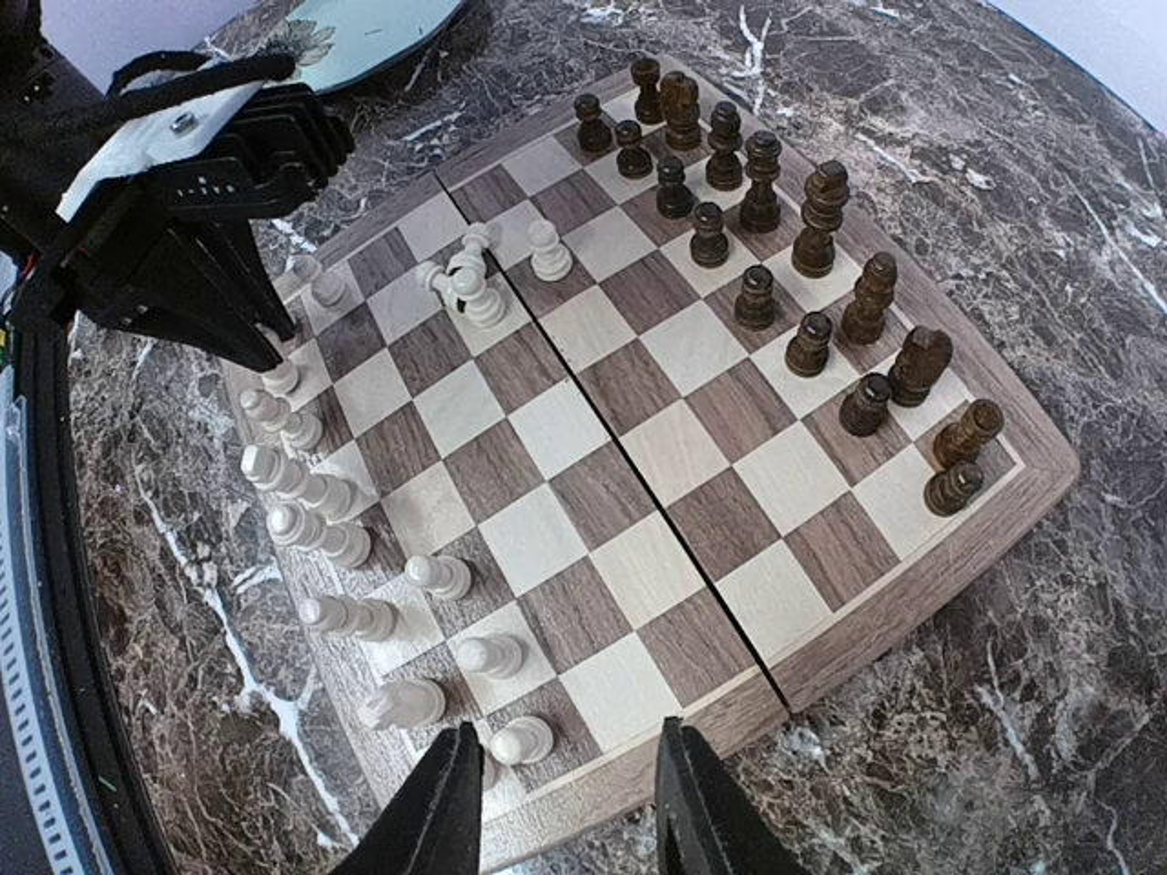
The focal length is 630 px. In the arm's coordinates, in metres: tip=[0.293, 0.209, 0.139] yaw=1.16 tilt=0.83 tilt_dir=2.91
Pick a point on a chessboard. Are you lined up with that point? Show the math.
Chessboard: at (666, 514)
Where the gripper would land if lowered straight down: (631, 713)
Offset right in the image ≈ 0.012 m
Offset up in the image ≈ 0.067 m
Image right, in the arm's axes = (cos(yaw), sin(yaw)) = (cos(1.16), sin(1.16)) = (0.399, 0.917)
Image up, in the arm's axes = (-sin(yaw), cos(yaw)) = (-0.917, 0.399)
Move = offset right × image right + offset up × image up = 0.012 × (0.399, 0.917) + 0.067 × (-0.917, 0.399) = (-0.057, 0.038) m
Goal = tip + move = (0.293, 0.209) + (-0.057, 0.038) = (0.236, 0.247) m
Distance to move = √((-0.057)² + 0.038²) = 0.069 m
Lined up (within 0.02 m)? 0.069 ≥ 0.02, so no
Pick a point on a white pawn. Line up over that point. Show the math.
White pawn: at (524, 739)
Where the gripper would land if lowered straight down: (631, 713)
Offset right in the image ≈ -0.034 m
Offset up in the image ≈ -0.008 m
Image right, in the arm's axes = (cos(yaw), sin(yaw)) = (cos(1.16), sin(1.16)) = (0.399, 0.917)
Image up, in the arm's axes = (-sin(yaw), cos(yaw)) = (-0.917, 0.399)
Move = offset right × image right + offset up × image up = -0.034 × (0.399, 0.917) + (-0.008) × (-0.917, 0.399) = (-0.006, -0.034) m
Goal = tip + move = (0.293, 0.209) + (-0.006, -0.034) = (0.287, 0.175) m
Distance to move = √((-0.006)² + (-0.034)²) = 0.035 m
Lined up to begin with (within 0.02 m)? 0.035 ≥ 0.02, so no
